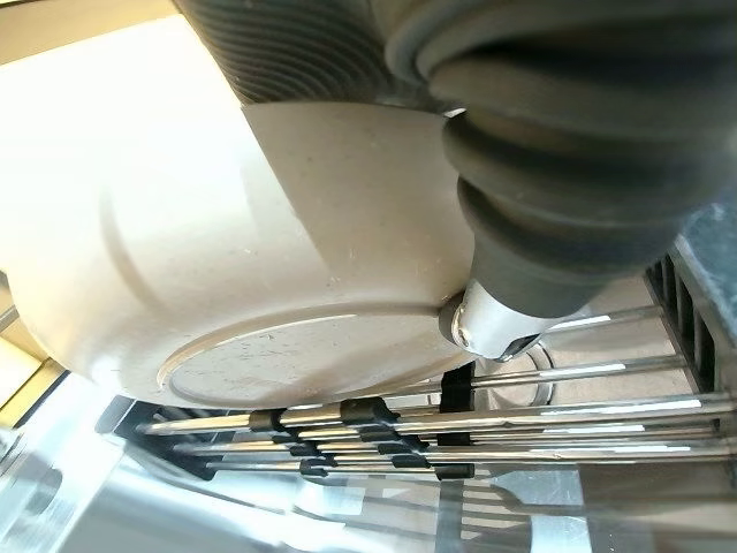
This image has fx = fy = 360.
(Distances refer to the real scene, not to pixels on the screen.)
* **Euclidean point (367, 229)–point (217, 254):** 4.1 cm
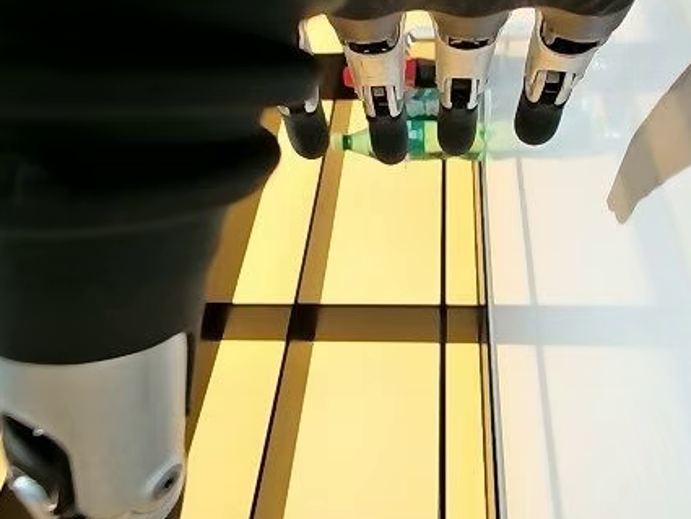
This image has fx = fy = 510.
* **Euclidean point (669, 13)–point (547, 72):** 8.9 cm
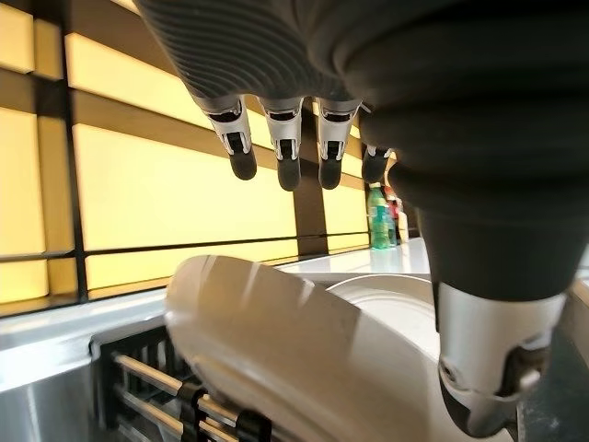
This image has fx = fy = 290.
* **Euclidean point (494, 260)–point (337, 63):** 5.4 cm
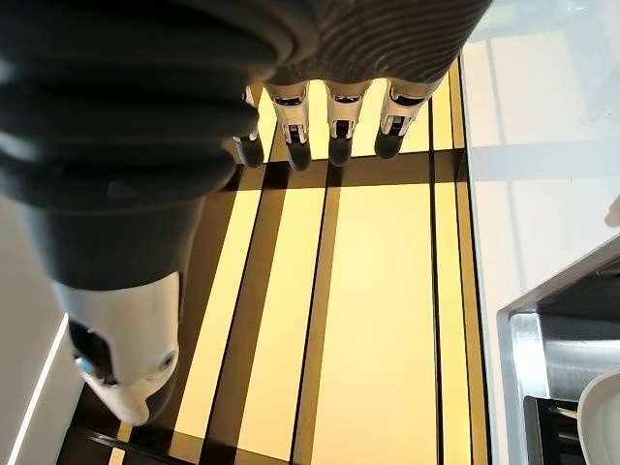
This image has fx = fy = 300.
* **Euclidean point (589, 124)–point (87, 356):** 64.4 cm
